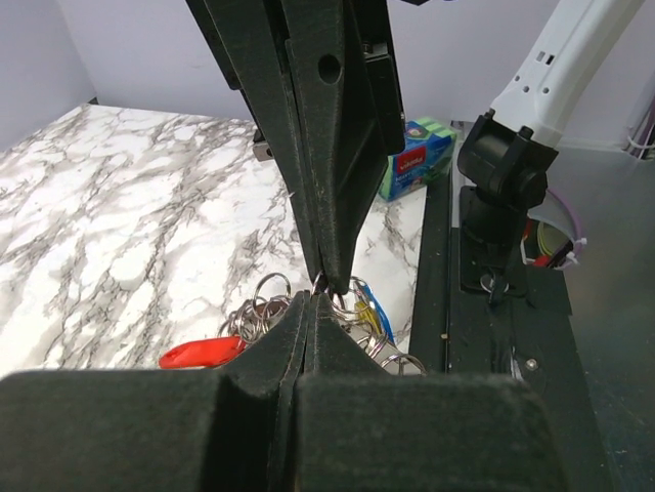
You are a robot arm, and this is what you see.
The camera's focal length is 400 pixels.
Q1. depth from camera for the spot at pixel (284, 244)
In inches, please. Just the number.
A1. 19.7

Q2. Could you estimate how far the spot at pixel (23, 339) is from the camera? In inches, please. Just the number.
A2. 15.7

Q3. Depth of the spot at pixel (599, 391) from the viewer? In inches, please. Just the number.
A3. 14.0

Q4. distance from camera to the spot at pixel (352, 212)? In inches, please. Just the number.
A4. 6.5

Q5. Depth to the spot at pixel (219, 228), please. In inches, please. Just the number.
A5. 20.7

